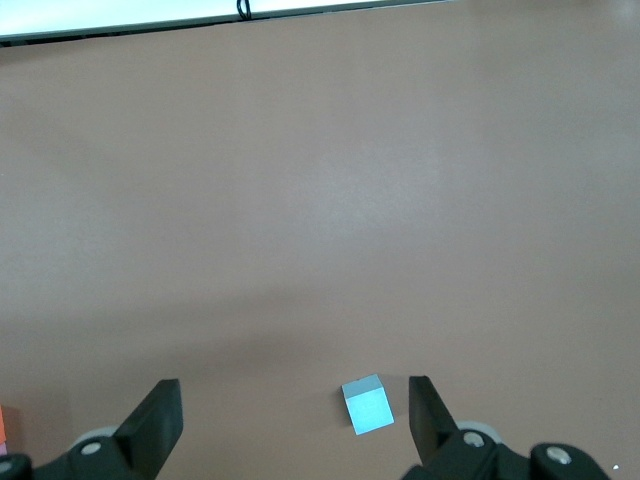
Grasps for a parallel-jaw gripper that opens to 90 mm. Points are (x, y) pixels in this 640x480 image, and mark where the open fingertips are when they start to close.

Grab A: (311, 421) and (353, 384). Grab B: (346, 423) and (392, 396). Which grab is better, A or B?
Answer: B

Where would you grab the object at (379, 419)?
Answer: [[342, 410], [391, 394]]

